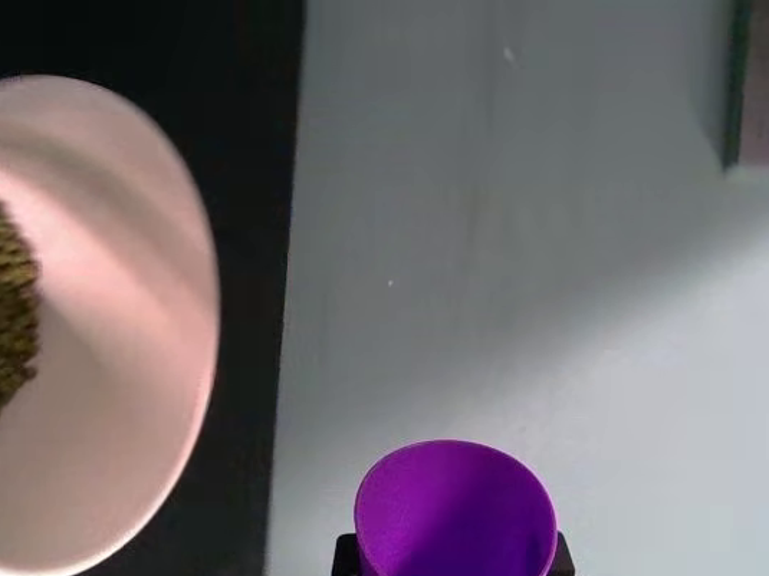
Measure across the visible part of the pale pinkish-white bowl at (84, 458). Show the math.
Physical size ≈ 13.1 cm
Opposite edges: (84, 84), (84, 569)
Size in pixels = 569 - 84 = 485 px
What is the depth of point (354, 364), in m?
0.799
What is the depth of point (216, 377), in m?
0.391
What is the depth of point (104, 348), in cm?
21.4
